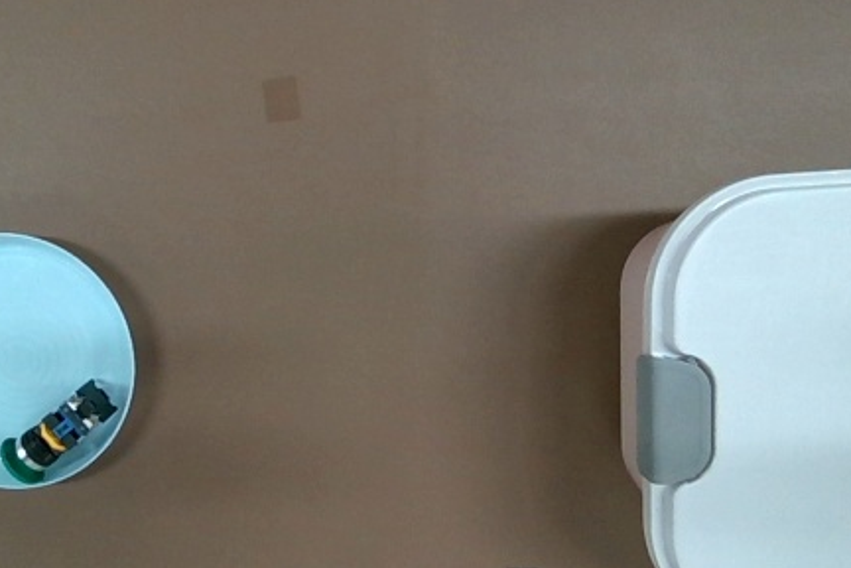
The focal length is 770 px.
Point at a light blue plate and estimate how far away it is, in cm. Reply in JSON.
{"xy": [2, 322], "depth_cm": 55.8}
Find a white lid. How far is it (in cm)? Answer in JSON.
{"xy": [808, 523], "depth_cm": 38.2}
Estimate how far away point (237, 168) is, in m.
0.536
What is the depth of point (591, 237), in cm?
52.4
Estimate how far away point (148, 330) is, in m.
0.553
